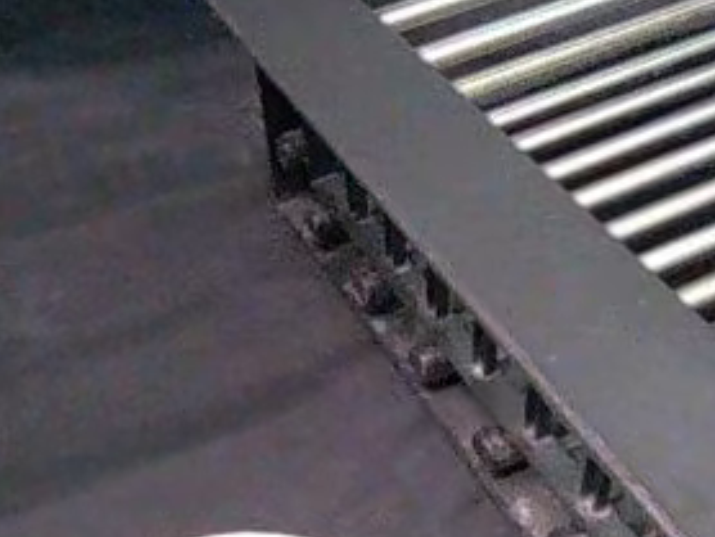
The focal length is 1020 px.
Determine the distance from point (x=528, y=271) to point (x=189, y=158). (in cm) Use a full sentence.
As the crow flies, point (x=528, y=271) to point (x=189, y=158) is 20.0cm.
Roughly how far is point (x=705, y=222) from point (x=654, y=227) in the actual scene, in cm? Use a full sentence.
Measured point to point, point (x=705, y=222) and point (x=654, y=227) are 2.1cm apart.
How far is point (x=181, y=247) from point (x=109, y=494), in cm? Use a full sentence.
The segment joining point (x=181, y=247) and point (x=109, y=494) has a length of 9.2cm.
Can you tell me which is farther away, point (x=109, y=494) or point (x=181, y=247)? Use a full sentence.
Of point (x=109, y=494) and point (x=181, y=247), the more distant from the viewpoint is point (x=181, y=247).
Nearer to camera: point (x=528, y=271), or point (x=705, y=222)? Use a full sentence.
In this photo, of point (x=528, y=271) and point (x=705, y=222), the one closer to the camera is point (x=528, y=271).
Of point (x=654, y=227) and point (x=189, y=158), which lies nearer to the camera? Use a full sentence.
In the depth comparison of point (x=654, y=227) and point (x=189, y=158), the closer one is point (x=654, y=227).
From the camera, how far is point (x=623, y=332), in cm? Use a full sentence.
The estimated depth of point (x=623, y=332) from the camera is 15.8cm.
